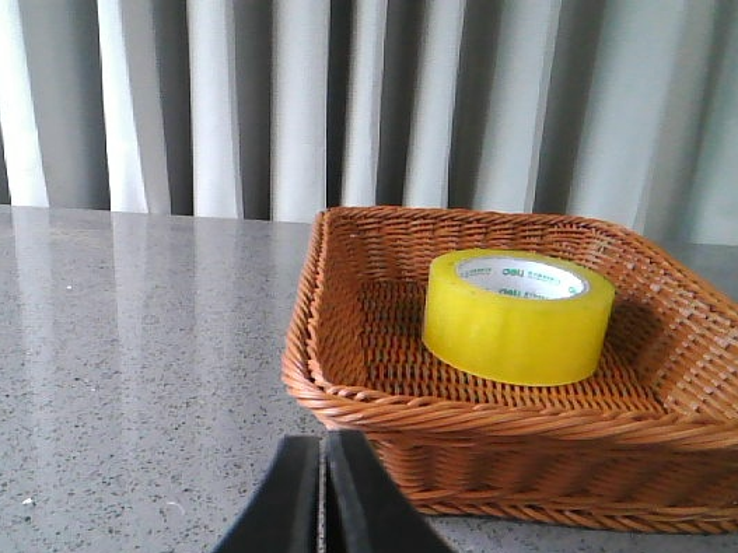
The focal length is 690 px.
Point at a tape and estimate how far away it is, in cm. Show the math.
Pixel: (518, 317)
Edges: (425, 304), (606, 330)
Size in the image = √((606 − 425)² + (330 − 304)²) = 183 px
True size ≈ 11.0 cm
Distance = focal length × true size / size in the image = 690 × 11.0 / 183 = 41.5 cm
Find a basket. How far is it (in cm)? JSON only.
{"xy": [349, 399], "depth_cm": 26.8}
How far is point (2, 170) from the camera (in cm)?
80.3
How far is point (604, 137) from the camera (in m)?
0.740
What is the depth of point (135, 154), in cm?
74.0
